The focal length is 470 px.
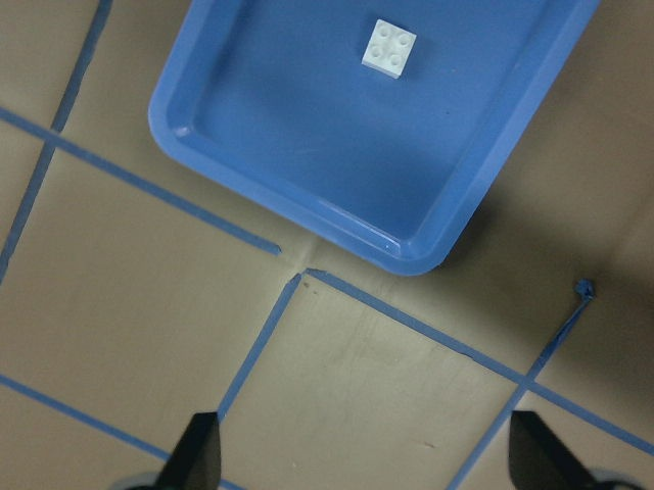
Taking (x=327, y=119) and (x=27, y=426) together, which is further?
(x=27, y=426)

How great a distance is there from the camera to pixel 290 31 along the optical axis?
1.330 ft

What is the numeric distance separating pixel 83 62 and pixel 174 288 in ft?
0.719

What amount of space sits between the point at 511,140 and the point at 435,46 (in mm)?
104

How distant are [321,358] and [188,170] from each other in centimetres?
22.4

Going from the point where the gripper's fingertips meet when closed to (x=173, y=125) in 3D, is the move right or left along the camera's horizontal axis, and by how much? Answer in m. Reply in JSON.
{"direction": "left", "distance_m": 0.144}

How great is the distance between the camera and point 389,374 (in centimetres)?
47.9

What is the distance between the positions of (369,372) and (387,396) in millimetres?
33

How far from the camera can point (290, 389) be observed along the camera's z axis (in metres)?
0.485

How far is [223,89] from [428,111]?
18.2 centimetres

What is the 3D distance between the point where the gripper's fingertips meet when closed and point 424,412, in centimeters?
35.6

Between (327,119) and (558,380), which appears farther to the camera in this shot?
(558,380)

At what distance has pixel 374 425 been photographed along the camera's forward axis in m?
0.491

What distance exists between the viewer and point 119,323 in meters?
0.473

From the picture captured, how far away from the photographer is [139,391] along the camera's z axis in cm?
48.9

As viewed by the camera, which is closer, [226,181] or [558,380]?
[226,181]

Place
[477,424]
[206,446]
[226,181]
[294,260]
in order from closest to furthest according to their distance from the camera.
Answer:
[206,446] < [226,181] < [294,260] < [477,424]

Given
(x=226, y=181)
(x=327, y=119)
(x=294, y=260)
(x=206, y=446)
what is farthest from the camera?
(x=294, y=260)

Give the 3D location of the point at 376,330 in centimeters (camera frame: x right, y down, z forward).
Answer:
(4.5, 8.5, 46.8)

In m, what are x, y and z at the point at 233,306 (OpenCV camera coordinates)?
(-0.097, 0.062, 0.467)

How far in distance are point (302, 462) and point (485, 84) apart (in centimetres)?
41.8

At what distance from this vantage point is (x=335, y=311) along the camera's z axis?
0.466m

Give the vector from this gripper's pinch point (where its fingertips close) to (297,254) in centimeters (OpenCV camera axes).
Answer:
(-4.4, -4.8, 29.3)

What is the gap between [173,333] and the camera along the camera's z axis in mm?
475

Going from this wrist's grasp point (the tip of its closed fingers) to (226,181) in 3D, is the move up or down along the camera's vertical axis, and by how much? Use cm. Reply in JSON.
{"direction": "up", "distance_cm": 11.1}

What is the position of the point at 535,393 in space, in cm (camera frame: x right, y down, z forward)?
(20.7, 15.1, 47.8)

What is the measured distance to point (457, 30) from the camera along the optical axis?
0.402 metres
